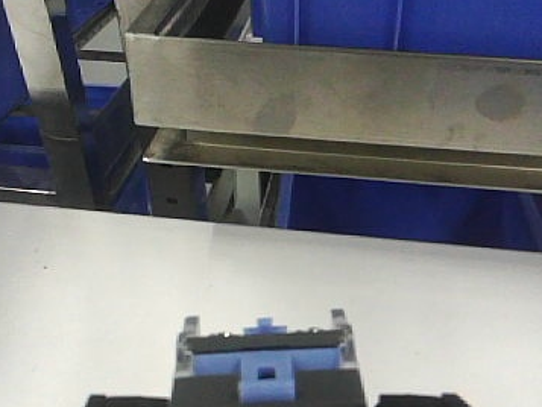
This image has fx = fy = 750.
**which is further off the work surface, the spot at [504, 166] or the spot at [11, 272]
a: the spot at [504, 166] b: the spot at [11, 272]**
a

